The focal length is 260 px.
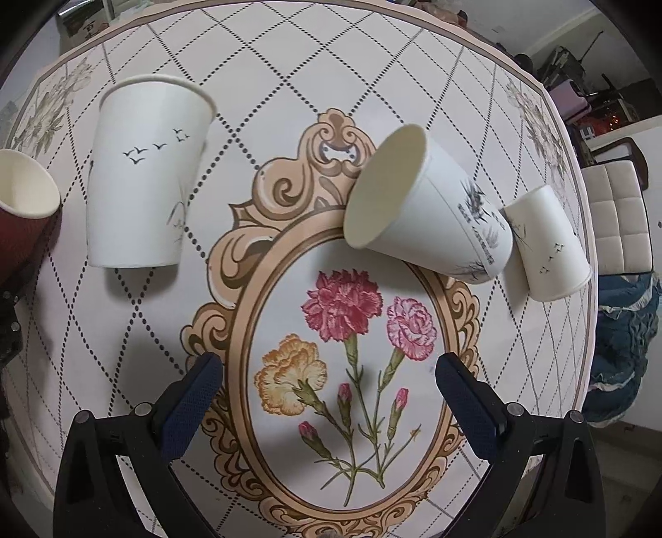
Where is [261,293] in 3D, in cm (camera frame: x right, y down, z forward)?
(-3.9, 0.7, 14.6)

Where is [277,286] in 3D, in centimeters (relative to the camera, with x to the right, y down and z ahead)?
(-3.0, 0.3, 14.8)

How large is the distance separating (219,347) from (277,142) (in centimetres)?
13.5

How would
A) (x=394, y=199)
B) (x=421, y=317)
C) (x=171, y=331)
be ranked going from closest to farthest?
(x=394, y=199) < (x=171, y=331) < (x=421, y=317)

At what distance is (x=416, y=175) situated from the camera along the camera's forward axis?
91 mm

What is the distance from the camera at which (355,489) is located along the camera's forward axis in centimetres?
15.8

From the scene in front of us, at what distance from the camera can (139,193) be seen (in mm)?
82

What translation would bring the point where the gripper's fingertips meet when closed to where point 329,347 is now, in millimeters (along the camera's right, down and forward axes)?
(-1, 5, 25)

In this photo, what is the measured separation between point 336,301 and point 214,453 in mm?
140

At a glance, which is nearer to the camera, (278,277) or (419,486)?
(278,277)

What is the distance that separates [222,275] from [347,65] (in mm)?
197

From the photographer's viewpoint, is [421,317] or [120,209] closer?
[120,209]

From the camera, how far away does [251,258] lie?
0.474 ft

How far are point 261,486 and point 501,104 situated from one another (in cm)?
46.4

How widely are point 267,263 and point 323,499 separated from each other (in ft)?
0.630

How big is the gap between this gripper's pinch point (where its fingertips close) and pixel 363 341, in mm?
37

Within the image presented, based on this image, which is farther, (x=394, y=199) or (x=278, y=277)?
(x=278, y=277)

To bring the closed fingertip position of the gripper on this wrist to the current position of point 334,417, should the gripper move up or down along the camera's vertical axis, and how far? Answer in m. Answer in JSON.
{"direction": "down", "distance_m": 0.056}

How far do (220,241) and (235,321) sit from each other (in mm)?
48

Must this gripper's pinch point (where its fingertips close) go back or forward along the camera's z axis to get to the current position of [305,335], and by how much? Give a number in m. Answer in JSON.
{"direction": "forward", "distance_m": 0.022}

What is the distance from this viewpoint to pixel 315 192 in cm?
15.3

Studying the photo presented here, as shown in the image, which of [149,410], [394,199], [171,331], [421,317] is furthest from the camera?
[421,317]

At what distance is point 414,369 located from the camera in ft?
0.551

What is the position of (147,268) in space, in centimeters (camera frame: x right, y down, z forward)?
(-11.3, -0.8, 13.0)

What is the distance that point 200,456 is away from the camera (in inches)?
5.24

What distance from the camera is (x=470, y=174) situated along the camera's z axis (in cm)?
18.3

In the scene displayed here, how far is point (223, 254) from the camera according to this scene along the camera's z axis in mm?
141
